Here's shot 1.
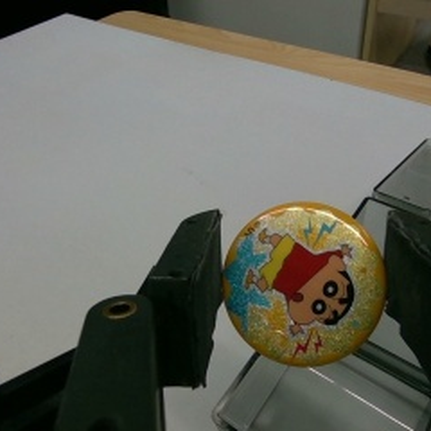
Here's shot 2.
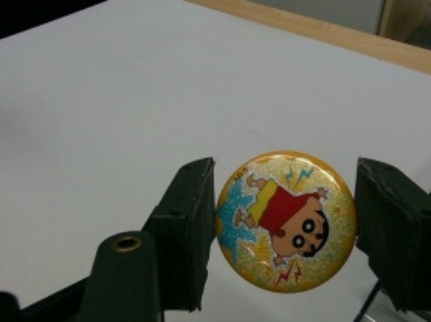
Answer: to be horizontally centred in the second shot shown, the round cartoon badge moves left.
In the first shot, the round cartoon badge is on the right.
